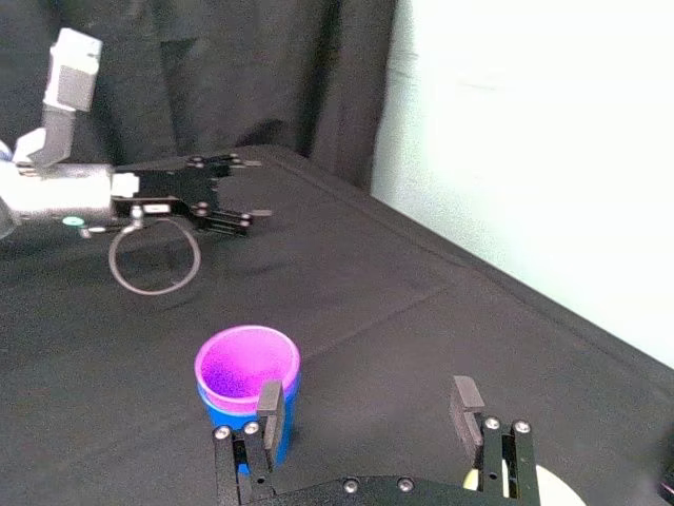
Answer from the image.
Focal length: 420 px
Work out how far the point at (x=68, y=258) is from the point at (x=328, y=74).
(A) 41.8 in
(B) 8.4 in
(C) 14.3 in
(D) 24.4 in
D
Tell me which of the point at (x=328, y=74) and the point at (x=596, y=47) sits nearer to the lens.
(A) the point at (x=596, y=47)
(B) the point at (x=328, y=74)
A
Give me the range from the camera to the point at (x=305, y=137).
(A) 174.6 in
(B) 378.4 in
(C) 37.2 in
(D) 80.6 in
C
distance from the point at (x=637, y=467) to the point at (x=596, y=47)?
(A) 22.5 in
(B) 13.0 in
A
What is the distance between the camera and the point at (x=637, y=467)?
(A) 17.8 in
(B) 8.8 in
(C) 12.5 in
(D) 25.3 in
C
